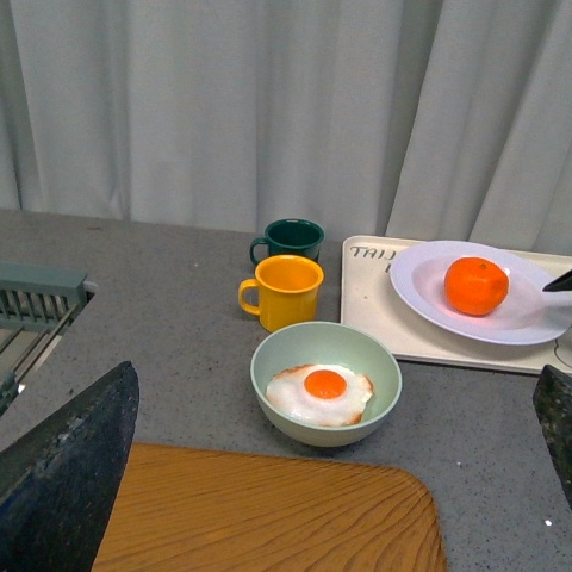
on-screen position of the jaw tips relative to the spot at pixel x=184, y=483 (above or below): above
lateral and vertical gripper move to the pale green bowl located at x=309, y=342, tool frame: right 1 centimeter, then down 22 centimeters
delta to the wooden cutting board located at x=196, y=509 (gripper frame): left 8 centimeters, then down 25 centimeters, then forward 15 centimeters
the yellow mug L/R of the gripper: left
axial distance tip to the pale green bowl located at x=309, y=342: 31 centimeters
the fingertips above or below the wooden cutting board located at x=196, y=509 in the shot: above
